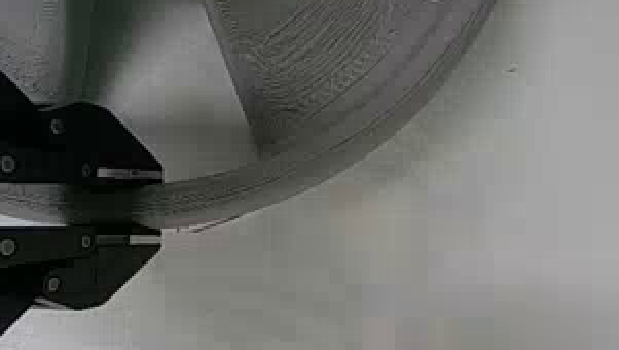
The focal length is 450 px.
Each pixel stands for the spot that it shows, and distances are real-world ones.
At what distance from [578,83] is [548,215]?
63mm

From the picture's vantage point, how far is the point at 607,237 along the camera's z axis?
0.186m

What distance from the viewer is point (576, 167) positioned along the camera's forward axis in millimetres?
191

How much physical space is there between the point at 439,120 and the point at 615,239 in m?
0.095

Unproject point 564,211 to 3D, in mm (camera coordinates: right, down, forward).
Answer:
(112, 16, 187)

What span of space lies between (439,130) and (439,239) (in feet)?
0.157

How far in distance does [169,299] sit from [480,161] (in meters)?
0.144

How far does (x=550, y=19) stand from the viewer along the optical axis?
202 mm

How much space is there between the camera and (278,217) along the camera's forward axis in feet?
0.616

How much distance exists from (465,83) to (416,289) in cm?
9.4

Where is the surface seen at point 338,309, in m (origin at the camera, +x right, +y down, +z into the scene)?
(0.012, 0.056, 0.182)

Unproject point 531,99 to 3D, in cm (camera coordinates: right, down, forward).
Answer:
(10.0, -3.4, 19.6)

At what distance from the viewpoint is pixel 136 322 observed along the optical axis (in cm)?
17.9

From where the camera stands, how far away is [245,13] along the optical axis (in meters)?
0.182

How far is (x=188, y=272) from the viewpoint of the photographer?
183 mm

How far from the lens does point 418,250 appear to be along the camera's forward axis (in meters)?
0.185

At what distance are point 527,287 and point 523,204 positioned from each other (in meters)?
0.036

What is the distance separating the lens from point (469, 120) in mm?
195
